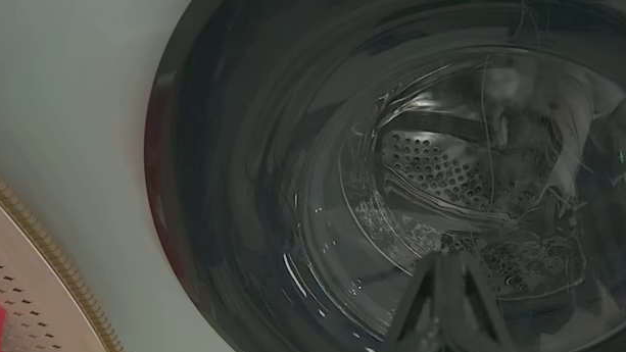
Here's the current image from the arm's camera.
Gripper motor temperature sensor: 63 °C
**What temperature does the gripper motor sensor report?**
The gripper motor sensor reports a temperature of 63 °C.

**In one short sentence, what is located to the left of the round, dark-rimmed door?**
A pale pink perforated basket is to the left of the door.

**What depth does the camera see point (x=100, y=230) at in inches? Roughly is fine.**
19 in

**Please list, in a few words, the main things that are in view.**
Washing machine door, perforated basket, gripper

**What distance separates point (x=321, y=112) from the camera in inches? Roughly is fine.**
14 in

**Which is further off, point (x=614, y=329) or the basket seen at (x=40, y=309)?**
the basket seen at (x=40, y=309)

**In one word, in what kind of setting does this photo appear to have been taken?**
Laundry

